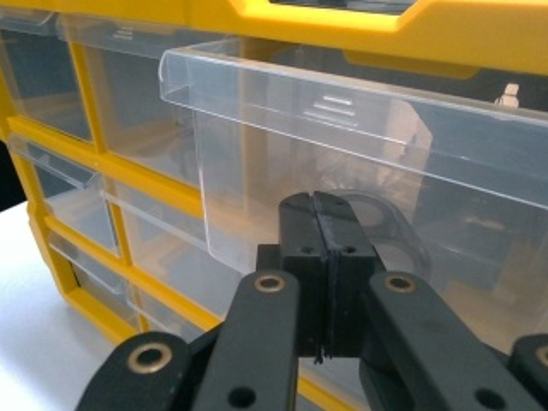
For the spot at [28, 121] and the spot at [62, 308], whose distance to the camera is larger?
the spot at [62, 308]

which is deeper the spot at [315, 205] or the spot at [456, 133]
the spot at [315, 205]

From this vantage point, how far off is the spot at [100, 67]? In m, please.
0.204 m

